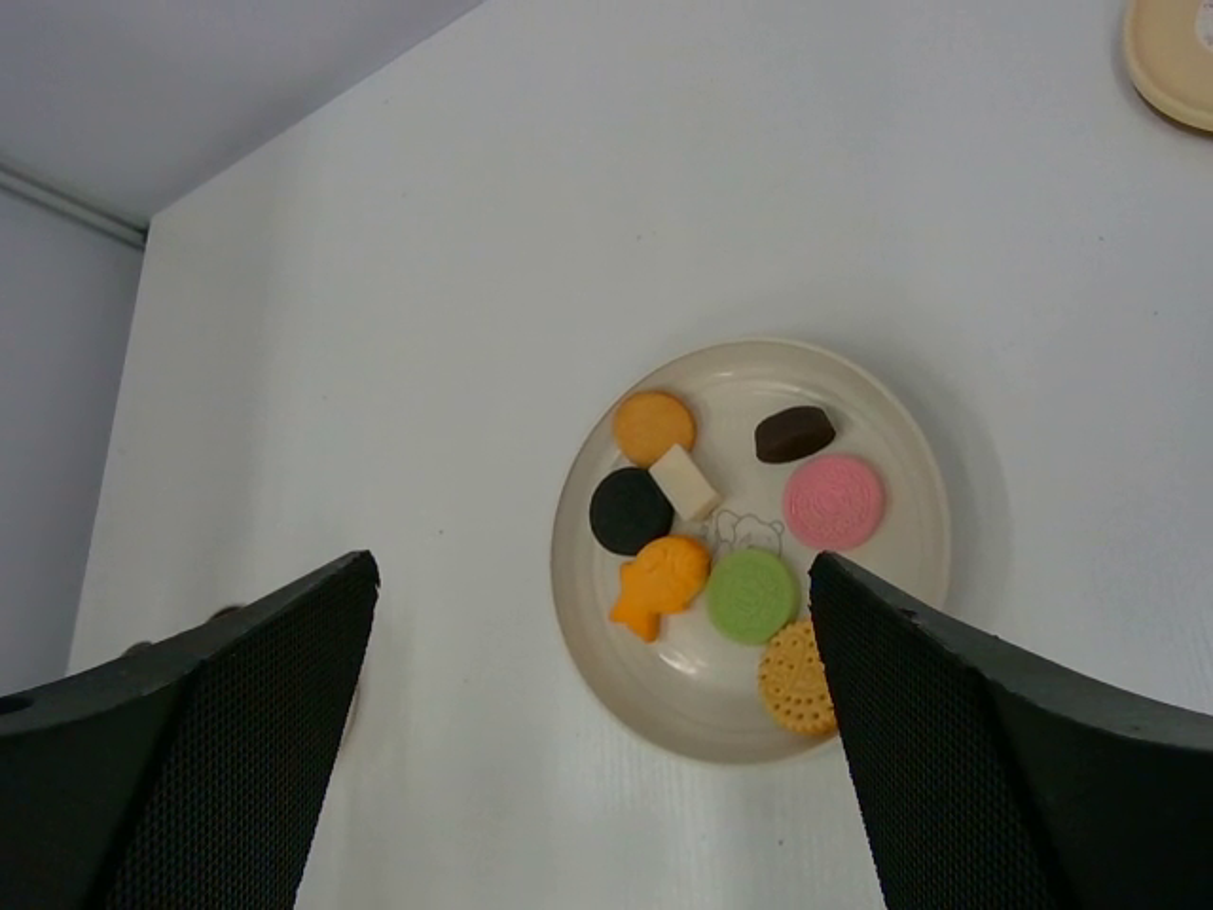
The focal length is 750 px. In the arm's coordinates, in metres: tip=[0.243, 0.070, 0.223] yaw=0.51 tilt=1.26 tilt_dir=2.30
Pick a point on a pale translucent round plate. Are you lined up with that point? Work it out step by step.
Pale translucent round plate: at (685, 691)
Where the gripper would land if lowered vertically: (870, 639)
Error right in the picture ≈ -0.088 m
Error up in the picture ≈ -0.021 m
Picture right, in the arm's axes = (cos(yaw), sin(yaw)) = (cos(0.51), sin(0.51)) = (0.873, 0.488)
Picture up, in the arm's axes = (-sin(yaw), cos(yaw)) = (-0.488, 0.873)
Move = error right · picture right + error up · picture up = -0.088 · (0.873, 0.488) + (-0.021) · (-0.488, 0.873) = (-0.067, -0.061) m
New position = tip + move = (0.243, 0.070) + (-0.067, -0.061) = (0.176, 0.009) m
Length of the move = √((-0.067)² + (-0.061)²) = 0.091 m
Lined up (within 0.02 m)? 0.091 ≥ 0.02, so no
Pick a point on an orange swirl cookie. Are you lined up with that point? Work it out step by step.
Orange swirl cookie: at (654, 421)
Where the gripper would land if lowered vertically: (870, 639)
Error right in the picture ≈ -0.092 m
Error up in the picture ≈ 0.112 m
Picture right, in the arm's axes = (cos(yaw), sin(yaw)) = (cos(0.51), sin(0.51)) = (0.873, 0.488)
Picture up, in the arm's axes = (-sin(yaw), cos(yaw)) = (-0.488, 0.873)
Move = error right · picture right + error up · picture up = -0.092 · (0.873, 0.488) + 0.112 · (-0.488, 0.873) = (-0.135, 0.053) m
New position = tip + move = (0.243, 0.070) + (-0.135, 0.053) = (0.108, 0.123) m
Length of the move = √((-0.135)² + 0.053²) = 0.145 m
Lined up (within 0.02 m)? 0.145 ≥ 0.02, so no
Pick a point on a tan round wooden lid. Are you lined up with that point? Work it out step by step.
Tan round wooden lid: at (1168, 33)
Where the gripper would land if lowered vertically: (870, 639)
Error right in the picture ≈ 0.149 m
Error up in the picture ≈ 0.236 m
Picture right, in the arm's axes = (cos(yaw), sin(yaw)) = (cos(0.51), sin(0.51)) = (0.873, 0.488)
Picture up, in the arm's axes = (-sin(yaw), cos(yaw)) = (-0.488, 0.873)
Move = error right · picture right + error up · picture up = 0.149 · (0.873, 0.488) + 0.236 · (-0.488, 0.873) = (0.015, 0.279) m
New position = tip + move = (0.243, 0.070) + (0.015, 0.279) = (0.258, 0.349) m
Length of the move = √(0.015² + 0.279²) = 0.279 m
Lined up (within 0.02 m)? 0.279 ≥ 0.02, so no
